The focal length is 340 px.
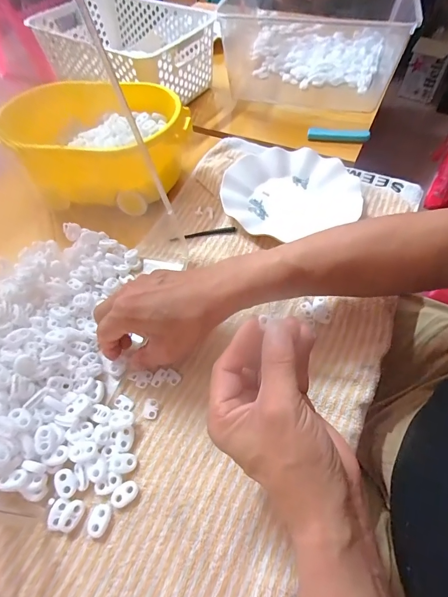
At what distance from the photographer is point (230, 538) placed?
26.3 cm

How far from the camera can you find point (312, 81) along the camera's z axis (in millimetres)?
676

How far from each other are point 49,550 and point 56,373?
0.14 metres

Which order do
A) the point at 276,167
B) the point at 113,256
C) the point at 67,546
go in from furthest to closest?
the point at 276,167 → the point at 113,256 → the point at 67,546

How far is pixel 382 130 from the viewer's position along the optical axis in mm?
1497

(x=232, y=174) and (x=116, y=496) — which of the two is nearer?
(x=116, y=496)

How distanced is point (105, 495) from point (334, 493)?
0.629 feet

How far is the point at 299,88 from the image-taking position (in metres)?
0.68

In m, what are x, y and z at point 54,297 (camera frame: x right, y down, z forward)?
(-0.183, -0.001, 0.369)

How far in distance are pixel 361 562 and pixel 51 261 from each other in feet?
1.26

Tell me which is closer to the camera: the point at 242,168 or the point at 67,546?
the point at 67,546

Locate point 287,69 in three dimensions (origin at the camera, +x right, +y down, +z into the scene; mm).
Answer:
(133, -479, 711)

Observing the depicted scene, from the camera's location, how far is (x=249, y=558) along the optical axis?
0.839ft

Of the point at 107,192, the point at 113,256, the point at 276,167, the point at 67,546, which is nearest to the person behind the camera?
the point at 67,546

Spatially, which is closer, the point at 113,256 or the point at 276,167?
the point at 113,256

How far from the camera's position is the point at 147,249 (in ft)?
1.43

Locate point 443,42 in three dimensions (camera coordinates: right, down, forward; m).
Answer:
(0.946, -1.104, 1.466)

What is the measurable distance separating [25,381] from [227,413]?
198mm

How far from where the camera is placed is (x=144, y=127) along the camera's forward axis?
473 millimetres

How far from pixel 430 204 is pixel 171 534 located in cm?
131.3

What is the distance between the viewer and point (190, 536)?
0.27m

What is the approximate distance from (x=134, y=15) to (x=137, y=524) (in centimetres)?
87.4

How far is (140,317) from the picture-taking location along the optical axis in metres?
0.28
